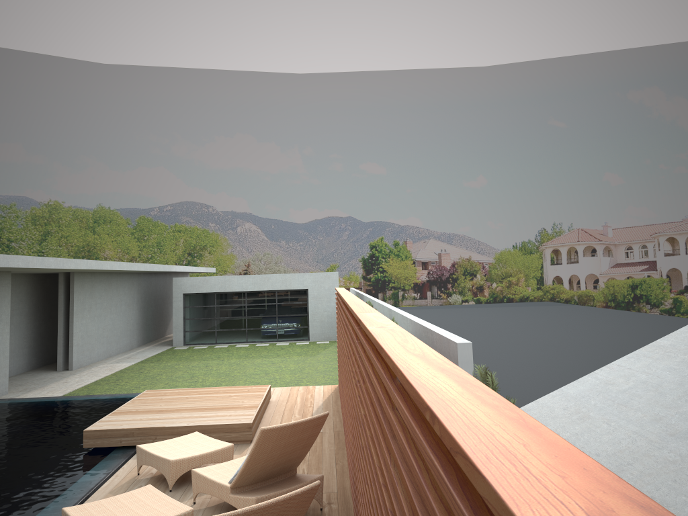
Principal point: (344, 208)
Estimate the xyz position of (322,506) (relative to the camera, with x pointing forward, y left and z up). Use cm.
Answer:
(502, 18, -253)

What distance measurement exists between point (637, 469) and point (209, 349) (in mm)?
17990

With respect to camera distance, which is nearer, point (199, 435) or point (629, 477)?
point (199, 435)

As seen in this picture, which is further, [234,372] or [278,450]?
[234,372]

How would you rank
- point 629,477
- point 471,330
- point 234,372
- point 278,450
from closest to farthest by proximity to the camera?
point 278,450, point 629,477, point 234,372, point 471,330

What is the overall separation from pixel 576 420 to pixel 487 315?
32.3 m

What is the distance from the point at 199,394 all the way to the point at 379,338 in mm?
7642

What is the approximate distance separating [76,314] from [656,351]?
52.4 feet

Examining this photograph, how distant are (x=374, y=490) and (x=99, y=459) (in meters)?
5.33

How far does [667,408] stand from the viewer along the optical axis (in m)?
8.47

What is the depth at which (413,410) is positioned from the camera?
1.40 metres

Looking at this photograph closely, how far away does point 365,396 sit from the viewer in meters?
2.86

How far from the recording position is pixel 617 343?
23.9 meters

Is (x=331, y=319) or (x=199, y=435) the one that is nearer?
(x=199, y=435)

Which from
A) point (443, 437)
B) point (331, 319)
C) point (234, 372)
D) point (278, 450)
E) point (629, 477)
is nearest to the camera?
point (443, 437)

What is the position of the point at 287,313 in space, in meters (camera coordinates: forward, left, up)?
(24.48, 2.31, -4.34)

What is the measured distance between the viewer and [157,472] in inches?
243

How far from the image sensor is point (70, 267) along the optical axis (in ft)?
48.0

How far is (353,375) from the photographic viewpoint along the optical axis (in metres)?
4.42

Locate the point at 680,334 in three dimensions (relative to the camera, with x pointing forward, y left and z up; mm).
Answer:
(11025, -6257, -2341)

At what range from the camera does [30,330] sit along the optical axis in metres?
18.5

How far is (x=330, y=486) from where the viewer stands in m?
5.60

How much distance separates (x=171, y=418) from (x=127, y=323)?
16971 mm
